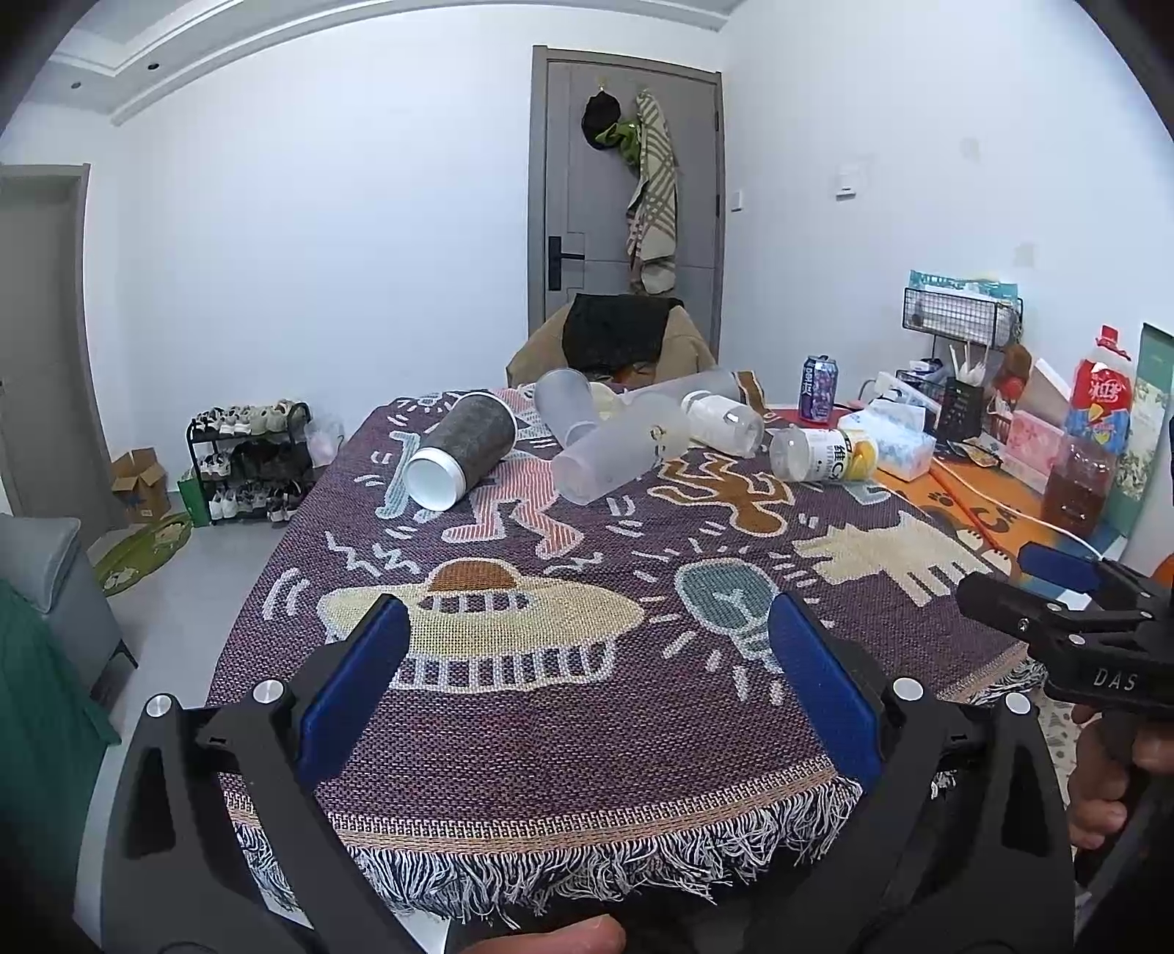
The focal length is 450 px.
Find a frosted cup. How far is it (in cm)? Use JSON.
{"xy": [646, 435], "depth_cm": 47.5}
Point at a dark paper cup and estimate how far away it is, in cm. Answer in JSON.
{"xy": [475, 435], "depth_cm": 45.7}
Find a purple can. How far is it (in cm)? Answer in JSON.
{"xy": [817, 392], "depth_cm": 71.1}
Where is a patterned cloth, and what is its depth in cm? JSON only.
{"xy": [588, 723], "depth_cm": 22.1}
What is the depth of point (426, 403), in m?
0.676
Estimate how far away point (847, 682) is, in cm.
7.0
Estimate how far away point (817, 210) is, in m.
1.211
